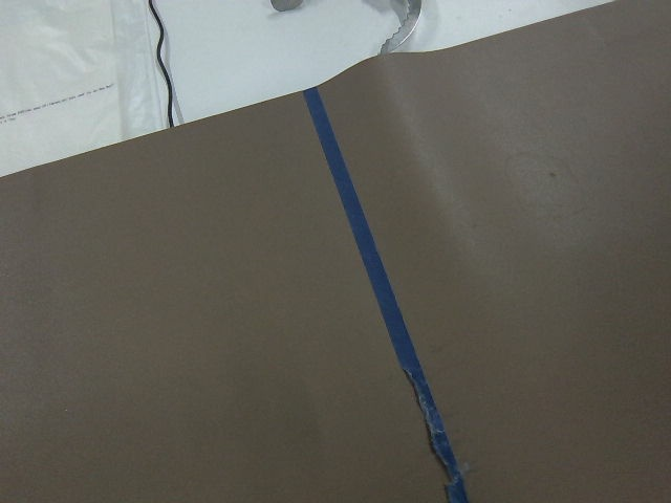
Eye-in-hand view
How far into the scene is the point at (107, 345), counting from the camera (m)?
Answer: 0.279 m.
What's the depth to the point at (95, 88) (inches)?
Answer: 19.4 in.
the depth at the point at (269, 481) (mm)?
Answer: 243 mm.
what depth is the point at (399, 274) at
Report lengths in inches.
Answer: 11.0 in.
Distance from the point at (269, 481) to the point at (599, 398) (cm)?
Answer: 17.1 cm.
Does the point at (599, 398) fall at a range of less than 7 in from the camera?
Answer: No.
